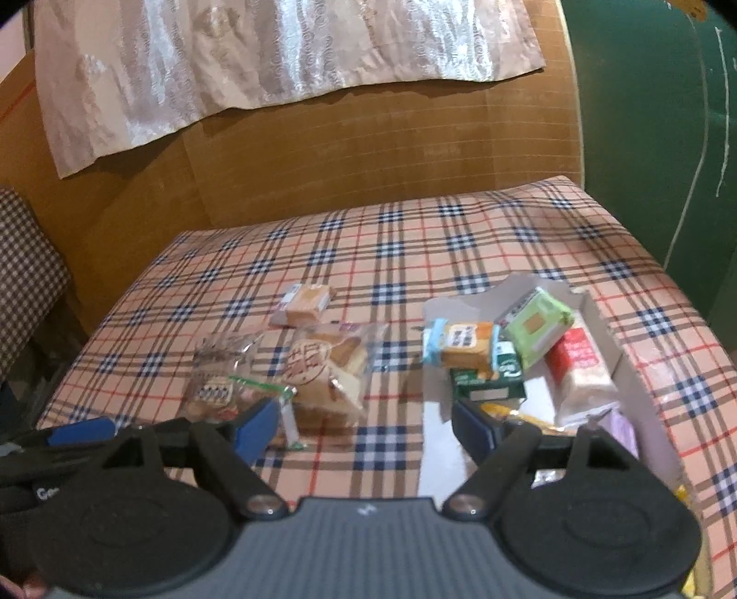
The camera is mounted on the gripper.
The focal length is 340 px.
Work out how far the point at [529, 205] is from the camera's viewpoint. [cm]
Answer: 48.9 cm
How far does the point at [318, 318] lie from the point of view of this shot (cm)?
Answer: 36.7 cm
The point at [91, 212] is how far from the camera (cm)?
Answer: 70.7 cm
